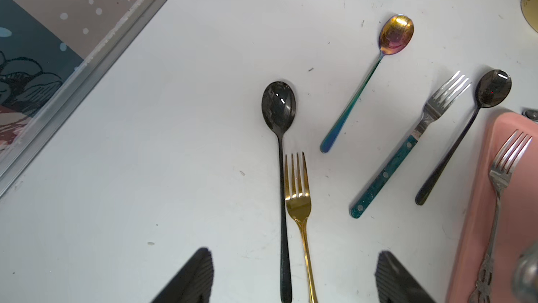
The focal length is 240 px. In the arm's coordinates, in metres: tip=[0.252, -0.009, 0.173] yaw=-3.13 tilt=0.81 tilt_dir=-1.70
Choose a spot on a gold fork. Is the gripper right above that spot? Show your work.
Gold fork: pixel (297, 203)
Spot straight below the gripper: (272, 229)
Offset right in the image ≈ 0.024 m
Offset up in the image ≈ 0.025 m
Image right, in the arm's axes = (cos(yaw), sin(yaw)) = (cos(-3.13), sin(-3.13)) = (-1.000, -0.012)
Image up, in the arm's axes = (-sin(yaw), cos(yaw)) = (0.012, -1.000)
Move = offset right × image right + offset up × image up = 0.024 × (-1.000, -0.012) + 0.025 × (0.012, -1.000) = (-0.024, -0.025) m
Target = tip + move = (0.252, -0.009) + (-0.024, -0.025) = (0.228, -0.034) m
Length of the move = √((-0.024)² + (-0.025)²) = 0.035 m
Lined up (within 0.02 m)? 0.035 ≥ 0.02, so no
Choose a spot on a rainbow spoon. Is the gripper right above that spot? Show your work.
Rainbow spoon: pixel (397, 30)
Spot straight below the gripper: (272, 229)
Offset right in the image ≈ 0.157 m
Offset up in the image ≈ 0.229 m
Image right, in the arm's axes = (cos(yaw), sin(yaw)) = (cos(-3.13), sin(-3.13)) = (-1.000, -0.012)
Image up, in the arm's axes = (-sin(yaw), cos(yaw)) = (0.012, -1.000)
Move = offset right × image right + offset up × image up = 0.157 × (-1.000, -0.012) + 0.229 × (0.012, -1.000) = (-0.154, -0.231) m
Target = tip + move = (0.252, -0.009) + (-0.154, -0.231) = (0.098, -0.240) m
Length of the move = √((-0.154)² + (-0.231)²) = 0.278 m
Lined up (within 0.02 m)? 0.278 ≥ 0.02, so no
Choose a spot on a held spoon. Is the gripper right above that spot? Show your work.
Held spoon: pixel (534, 270)
Spot straight below the gripper: (272, 229)
Offset right in the image ≈ 0.187 m
Offset up in the image ≈ -0.021 m
Image right, in the arm's axes = (cos(yaw), sin(yaw)) = (cos(-3.13), sin(-3.13)) = (-1.000, -0.012)
Image up, in the arm's axes = (-sin(yaw), cos(yaw)) = (0.012, -1.000)
Move = offset right × image right + offset up × image up = 0.187 × (-1.000, -0.012) + (-0.021) × (0.012, -1.000) = (-0.187, 0.019) m
Target = tip + move = (0.252, -0.009) + (-0.187, 0.019) = (0.065, 0.010) m
Length of the move = √((-0.187)² + 0.019²) = 0.188 m
Lined up (within 0.02 m)? 0.188 ≥ 0.02, so no
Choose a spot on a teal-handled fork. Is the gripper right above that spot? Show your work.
Teal-handled fork: pixel (392, 167)
Spot straight below the gripper: (272, 229)
Offset right in the image ≈ 0.133 m
Offset up in the image ≈ 0.061 m
Image right, in the arm's axes = (cos(yaw), sin(yaw)) = (cos(-3.13), sin(-3.13)) = (-1.000, -0.012)
Image up, in the arm's axes = (-sin(yaw), cos(yaw)) = (0.012, -1.000)
Move = offset right × image right + offset up × image up = 0.133 × (-1.000, -0.012) + 0.061 × (0.012, -1.000) = (-0.132, -0.063) m
Target = tip + move = (0.252, -0.009) + (-0.132, -0.063) = (0.120, -0.072) m
Length of the move = √((-0.132)² + (-0.063)²) = 0.146 m
Lined up (within 0.02 m)? 0.146 ≥ 0.02, so no
